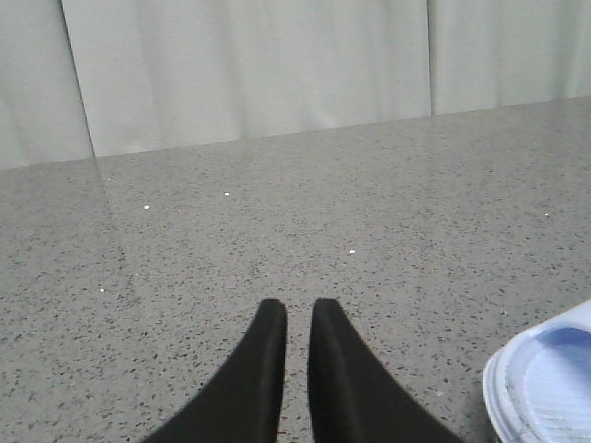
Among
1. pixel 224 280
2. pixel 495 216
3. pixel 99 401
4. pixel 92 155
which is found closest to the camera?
pixel 99 401

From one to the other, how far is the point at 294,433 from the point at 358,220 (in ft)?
0.66

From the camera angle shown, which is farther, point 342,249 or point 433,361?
point 342,249

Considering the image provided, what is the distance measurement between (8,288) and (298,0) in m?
0.45

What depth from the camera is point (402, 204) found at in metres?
0.40

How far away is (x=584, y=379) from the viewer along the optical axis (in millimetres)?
197

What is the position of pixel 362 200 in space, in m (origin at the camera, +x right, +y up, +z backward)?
(0.057, 0.018, -0.416)

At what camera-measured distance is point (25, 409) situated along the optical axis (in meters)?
0.24

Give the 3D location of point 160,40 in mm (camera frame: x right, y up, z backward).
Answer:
(-157, 210, -566)

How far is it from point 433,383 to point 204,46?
487 mm

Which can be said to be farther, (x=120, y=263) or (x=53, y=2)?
(x=53, y=2)

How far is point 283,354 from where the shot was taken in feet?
0.30

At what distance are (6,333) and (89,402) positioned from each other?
92mm

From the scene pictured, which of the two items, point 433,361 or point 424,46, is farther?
point 424,46

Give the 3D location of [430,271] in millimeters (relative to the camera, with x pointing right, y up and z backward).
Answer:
(83, -31, -307)

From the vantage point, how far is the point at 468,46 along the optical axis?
2.057 feet

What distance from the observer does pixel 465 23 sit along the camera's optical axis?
61.3 centimetres

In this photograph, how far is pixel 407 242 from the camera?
0.34 metres

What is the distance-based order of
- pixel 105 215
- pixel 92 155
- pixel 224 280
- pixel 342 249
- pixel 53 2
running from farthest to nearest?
pixel 92 155
pixel 53 2
pixel 105 215
pixel 342 249
pixel 224 280

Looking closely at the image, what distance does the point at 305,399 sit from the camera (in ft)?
0.73

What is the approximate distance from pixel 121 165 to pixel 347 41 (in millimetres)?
314

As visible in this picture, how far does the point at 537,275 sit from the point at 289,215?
0.611 feet

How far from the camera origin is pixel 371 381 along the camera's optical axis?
0.266 feet
